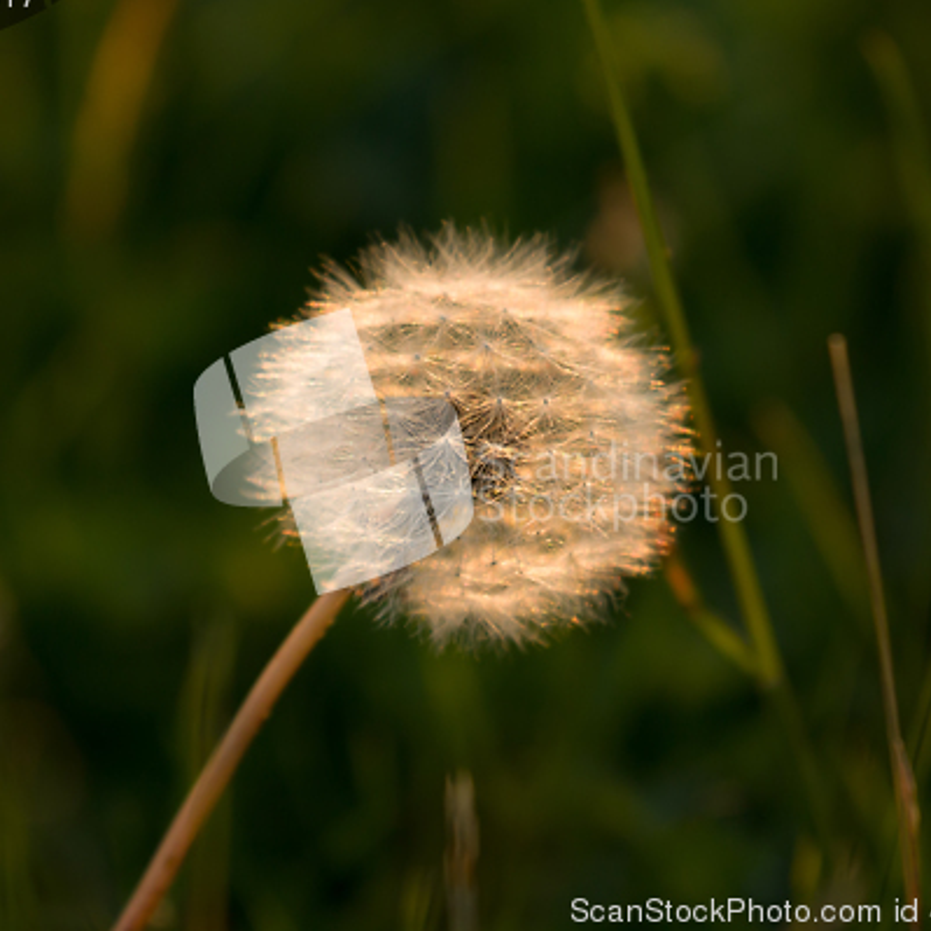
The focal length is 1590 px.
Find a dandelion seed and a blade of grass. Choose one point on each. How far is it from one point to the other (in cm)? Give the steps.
Dandelion seed: pixel (516, 428), depth ≈ 16.2 cm
Blade of grass: pixel (880, 628), depth ≈ 16.7 cm
Gap in the image plane ≈ 4.4 cm
Depth gap = 16.7 - 16.2 = 0.5 cm
Distance = √(gap in the image plane² + depth gap²) = √(4.4² + 0.5²) = 4.4 cm
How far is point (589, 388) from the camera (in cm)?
16.7
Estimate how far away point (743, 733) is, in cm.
24.0
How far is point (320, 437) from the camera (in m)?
0.164
